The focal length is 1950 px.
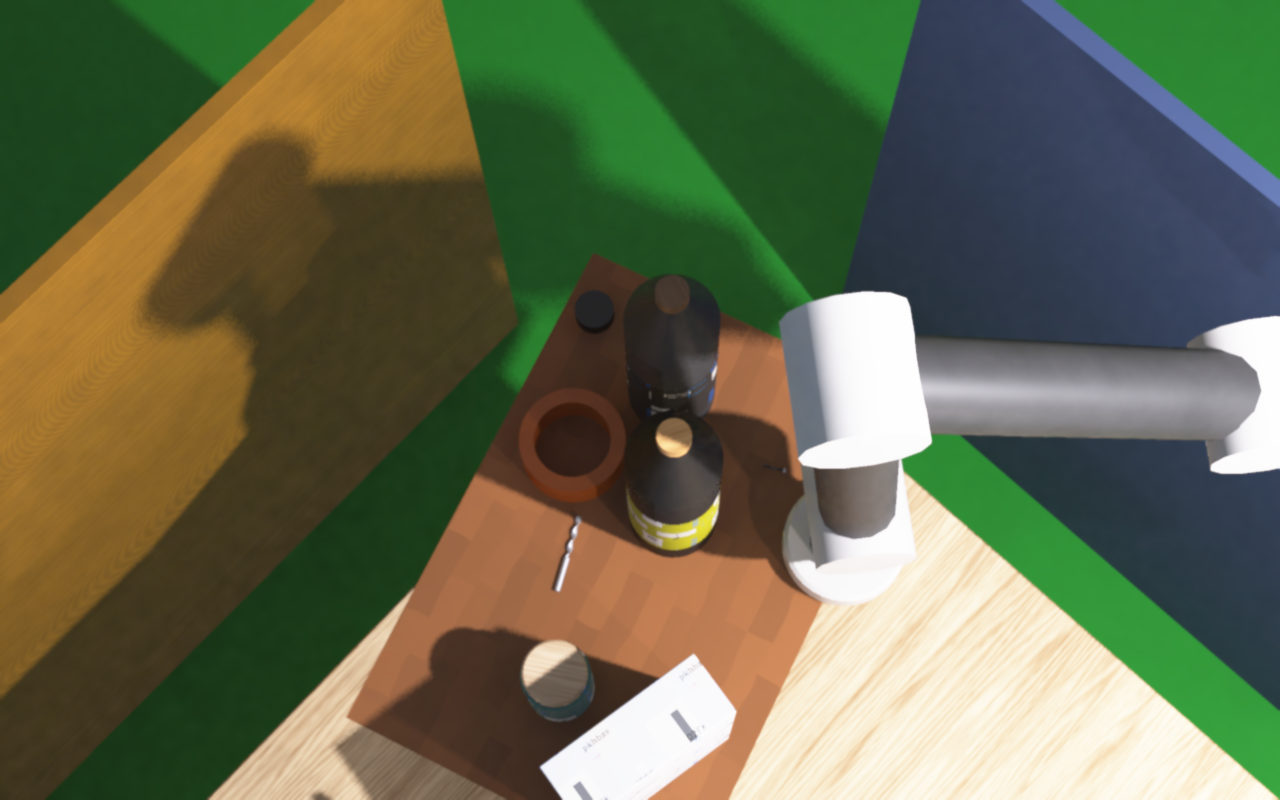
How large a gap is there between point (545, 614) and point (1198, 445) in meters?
0.821

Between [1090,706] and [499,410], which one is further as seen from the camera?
[499,410]

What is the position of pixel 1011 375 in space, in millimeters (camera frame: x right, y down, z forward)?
(261, -17, 1371)

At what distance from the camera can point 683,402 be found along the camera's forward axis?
6.108 feet

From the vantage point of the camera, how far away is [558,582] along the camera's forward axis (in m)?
1.920

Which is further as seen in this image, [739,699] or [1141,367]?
[739,699]

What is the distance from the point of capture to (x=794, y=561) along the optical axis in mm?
1893

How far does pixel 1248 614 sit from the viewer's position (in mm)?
2547

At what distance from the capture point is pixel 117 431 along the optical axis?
2.047 meters

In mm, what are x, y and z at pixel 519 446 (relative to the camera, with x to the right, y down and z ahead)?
(-118, 46, 1915)

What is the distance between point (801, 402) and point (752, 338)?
66.7 cm

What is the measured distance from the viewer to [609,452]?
6.273 ft

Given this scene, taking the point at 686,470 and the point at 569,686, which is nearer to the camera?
the point at 686,470

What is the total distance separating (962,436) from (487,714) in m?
1.179

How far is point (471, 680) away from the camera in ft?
6.238

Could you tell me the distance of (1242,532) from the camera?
2348mm

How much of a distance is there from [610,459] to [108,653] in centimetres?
93.6
